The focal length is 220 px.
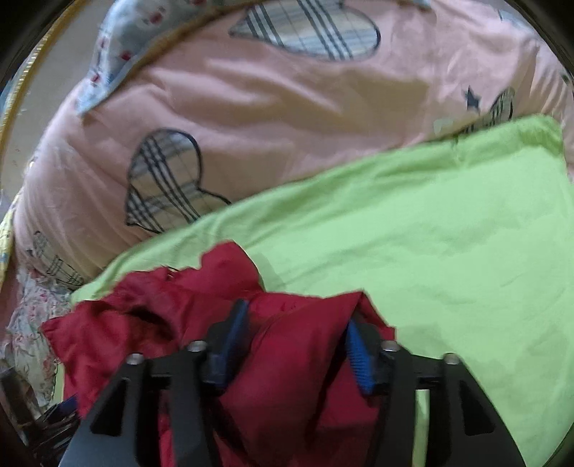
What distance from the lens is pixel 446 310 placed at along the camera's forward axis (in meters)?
0.151

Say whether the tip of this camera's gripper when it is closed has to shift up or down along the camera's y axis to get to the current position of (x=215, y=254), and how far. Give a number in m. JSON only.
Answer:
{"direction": "up", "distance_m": 0.027}

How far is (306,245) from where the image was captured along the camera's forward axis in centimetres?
25.1

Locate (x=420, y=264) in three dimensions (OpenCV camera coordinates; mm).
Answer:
(125, 18, 187)

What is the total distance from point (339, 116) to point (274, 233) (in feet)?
0.569

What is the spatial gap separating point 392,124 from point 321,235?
182 mm

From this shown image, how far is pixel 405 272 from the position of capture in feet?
0.619

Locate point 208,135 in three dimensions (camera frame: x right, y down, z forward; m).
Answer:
(-0.102, -0.135, 0.237)

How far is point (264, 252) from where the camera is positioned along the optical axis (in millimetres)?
270

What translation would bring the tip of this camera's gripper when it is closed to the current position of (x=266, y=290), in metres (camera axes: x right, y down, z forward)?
(-0.028, 0.013, 0.108)

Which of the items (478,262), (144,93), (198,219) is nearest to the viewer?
(478,262)

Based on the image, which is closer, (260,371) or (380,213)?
(260,371)

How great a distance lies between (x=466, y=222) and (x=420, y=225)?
0.188 ft

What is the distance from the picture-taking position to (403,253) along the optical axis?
0.199m

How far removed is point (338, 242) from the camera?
0.236 metres

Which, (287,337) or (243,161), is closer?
(287,337)

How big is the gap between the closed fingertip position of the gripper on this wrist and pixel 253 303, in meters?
0.084

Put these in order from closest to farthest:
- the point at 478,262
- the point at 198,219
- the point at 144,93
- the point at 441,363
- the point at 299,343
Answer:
the point at 441,363 → the point at 299,343 → the point at 478,262 → the point at 144,93 → the point at 198,219

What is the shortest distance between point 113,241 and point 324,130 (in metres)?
0.398

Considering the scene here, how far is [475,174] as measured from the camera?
21.3cm

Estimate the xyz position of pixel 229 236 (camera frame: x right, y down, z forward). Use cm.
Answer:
(-8.2, -1.2, 29.4)

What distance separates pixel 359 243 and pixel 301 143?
5.72 inches

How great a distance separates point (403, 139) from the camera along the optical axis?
255 millimetres

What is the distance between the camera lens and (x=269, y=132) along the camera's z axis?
0.248 m

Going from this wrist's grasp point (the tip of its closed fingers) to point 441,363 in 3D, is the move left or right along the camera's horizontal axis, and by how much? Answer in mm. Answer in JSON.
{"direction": "right", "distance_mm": 62}

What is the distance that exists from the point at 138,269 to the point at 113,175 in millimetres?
163

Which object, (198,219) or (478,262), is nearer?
(478,262)
